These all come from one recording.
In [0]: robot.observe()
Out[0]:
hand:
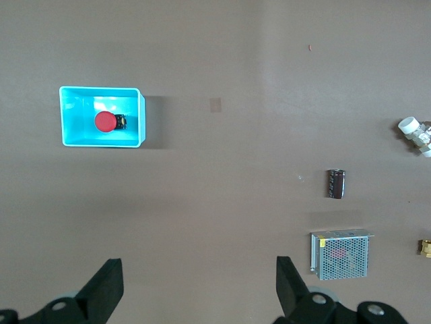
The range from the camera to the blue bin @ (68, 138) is 490 millimetres.
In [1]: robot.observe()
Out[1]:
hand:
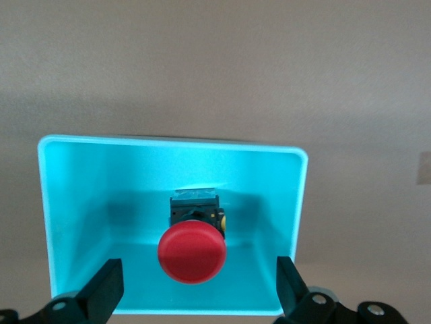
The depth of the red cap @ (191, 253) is 145 millimetres.
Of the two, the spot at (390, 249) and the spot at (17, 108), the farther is the spot at (390, 249).
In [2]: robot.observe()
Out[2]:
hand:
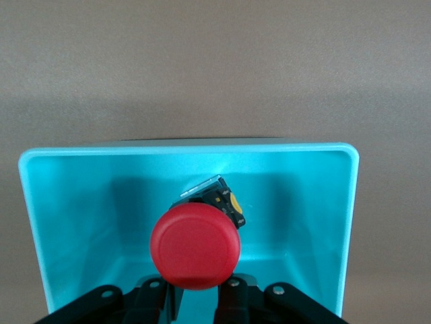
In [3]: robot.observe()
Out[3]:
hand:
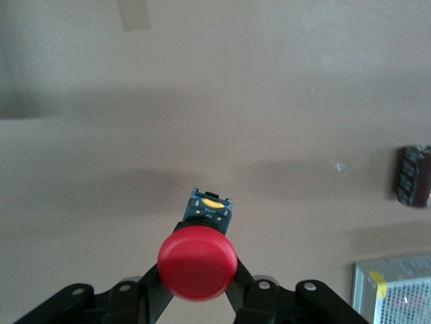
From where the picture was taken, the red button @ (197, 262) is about 127 millimetres away.
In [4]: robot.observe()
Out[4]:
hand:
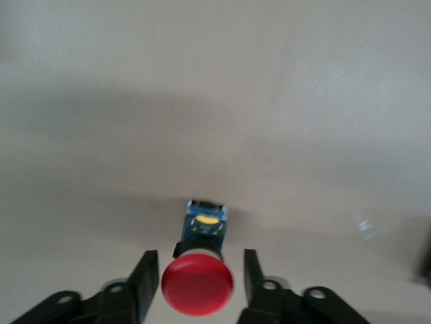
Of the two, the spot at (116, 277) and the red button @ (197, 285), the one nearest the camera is the red button @ (197, 285).
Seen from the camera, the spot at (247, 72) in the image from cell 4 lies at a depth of 178 millimetres.
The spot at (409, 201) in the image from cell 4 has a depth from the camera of 206 millimetres.
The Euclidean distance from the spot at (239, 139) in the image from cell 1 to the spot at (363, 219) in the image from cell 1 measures 133 millimetres.
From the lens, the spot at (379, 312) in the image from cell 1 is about 93 millimetres away.
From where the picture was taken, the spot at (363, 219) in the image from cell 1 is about 231 millimetres away.
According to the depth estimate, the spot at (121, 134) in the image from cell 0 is 555 millimetres from the camera.
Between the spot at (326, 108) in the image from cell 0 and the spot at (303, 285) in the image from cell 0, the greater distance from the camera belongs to the spot at (326, 108) in the image from cell 0.
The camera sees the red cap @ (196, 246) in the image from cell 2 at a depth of 104 millimetres.
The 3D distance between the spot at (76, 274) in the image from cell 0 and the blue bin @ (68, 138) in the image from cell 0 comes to 323 millimetres.
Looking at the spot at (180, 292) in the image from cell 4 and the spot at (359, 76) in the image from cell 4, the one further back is the spot at (359, 76) in the image from cell 4.
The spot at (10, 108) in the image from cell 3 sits 235 millimetres from the camera.
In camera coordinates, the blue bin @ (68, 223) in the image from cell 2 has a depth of 137 millimetres.
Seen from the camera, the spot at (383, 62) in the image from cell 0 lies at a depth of 552 millimetres.
